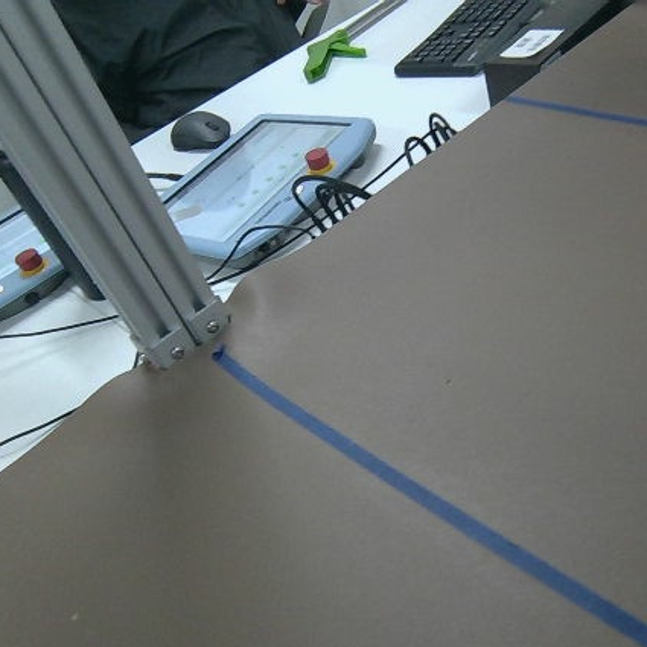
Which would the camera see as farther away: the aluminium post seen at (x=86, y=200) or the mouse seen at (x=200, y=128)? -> The mouse.
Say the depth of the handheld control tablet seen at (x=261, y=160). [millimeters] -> 883 millimeters.
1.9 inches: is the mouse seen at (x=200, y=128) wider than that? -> Yes.
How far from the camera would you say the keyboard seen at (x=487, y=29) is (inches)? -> 41 inches.
